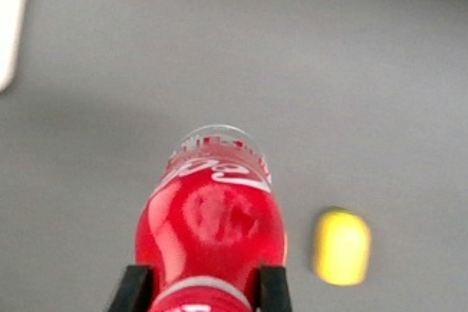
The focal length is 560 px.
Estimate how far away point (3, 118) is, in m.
0.60
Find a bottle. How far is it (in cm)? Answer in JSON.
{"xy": [203, 302], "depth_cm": 11.6}
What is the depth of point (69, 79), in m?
0.59
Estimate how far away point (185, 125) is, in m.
0.60
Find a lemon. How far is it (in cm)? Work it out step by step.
Position in the image: (340, 248)
Endpoints: (339, 285), (344, 210)
Size in pixels = sqrt((344 - 339)**2 + (285 - 210)**2) = 75 px
Real size ~ 7.8 cm
Distance = focal length * real size / size in pixels = 560 * 7.8 / 75 = 58.2 cm
